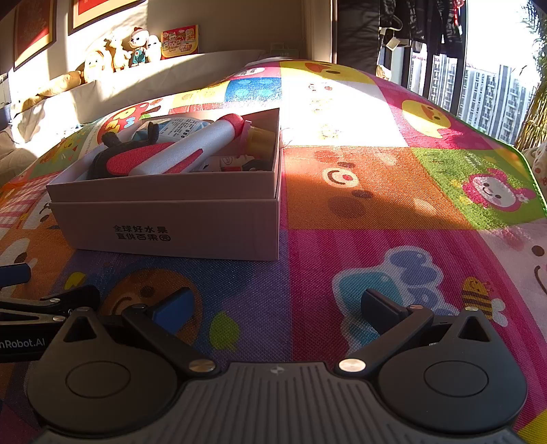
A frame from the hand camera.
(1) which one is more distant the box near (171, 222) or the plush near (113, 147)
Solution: plush
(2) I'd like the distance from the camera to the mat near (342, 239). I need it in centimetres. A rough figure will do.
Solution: 20
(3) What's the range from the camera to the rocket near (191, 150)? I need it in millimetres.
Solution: 199
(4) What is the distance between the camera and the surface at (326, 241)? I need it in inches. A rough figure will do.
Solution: 8
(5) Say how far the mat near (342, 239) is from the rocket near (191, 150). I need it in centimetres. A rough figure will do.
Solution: 15
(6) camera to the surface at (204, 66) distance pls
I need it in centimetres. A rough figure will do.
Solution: 117
